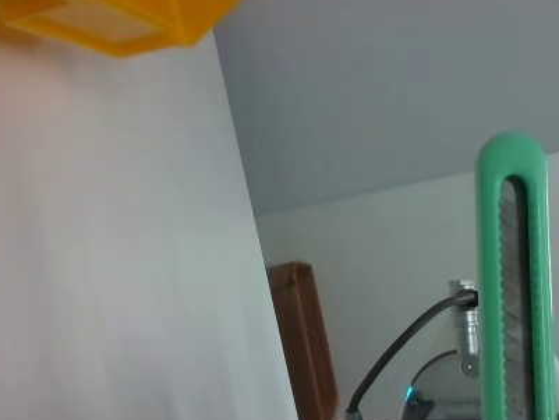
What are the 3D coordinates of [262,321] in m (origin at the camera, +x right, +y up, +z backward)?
(-0.014, -0.091, -0.691)

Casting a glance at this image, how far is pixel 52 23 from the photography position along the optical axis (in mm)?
333

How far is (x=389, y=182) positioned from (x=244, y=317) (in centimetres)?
26.9

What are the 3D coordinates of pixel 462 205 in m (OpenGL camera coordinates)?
(0.568, 0.013, -2.626)

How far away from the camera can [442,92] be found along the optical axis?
0.810 meters

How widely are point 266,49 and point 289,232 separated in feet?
6.325

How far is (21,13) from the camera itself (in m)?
0.299

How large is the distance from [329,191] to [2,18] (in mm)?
576

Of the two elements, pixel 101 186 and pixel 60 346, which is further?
pixel 101 186

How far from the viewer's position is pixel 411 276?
2719 millimetres

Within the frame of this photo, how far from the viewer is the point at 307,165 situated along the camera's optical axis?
0.851m

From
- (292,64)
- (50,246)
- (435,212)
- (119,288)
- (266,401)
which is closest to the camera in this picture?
(50,246)

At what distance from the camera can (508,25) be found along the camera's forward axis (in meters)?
0.783

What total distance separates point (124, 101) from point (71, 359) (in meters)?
0.178

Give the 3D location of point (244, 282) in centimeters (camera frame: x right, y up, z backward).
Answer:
(-2.7, -5.7, -66.3)

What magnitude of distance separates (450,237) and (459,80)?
1904 mm

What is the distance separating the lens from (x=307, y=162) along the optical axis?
849 mm

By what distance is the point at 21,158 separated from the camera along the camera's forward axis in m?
0.358

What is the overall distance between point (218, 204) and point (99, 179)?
0.691 feet

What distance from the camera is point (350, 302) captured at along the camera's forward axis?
277.0 centimetres

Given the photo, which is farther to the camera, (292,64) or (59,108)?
(292,64)

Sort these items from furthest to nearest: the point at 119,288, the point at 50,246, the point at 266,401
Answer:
the point at 266,401
the point at 119,288
the point at 50,246
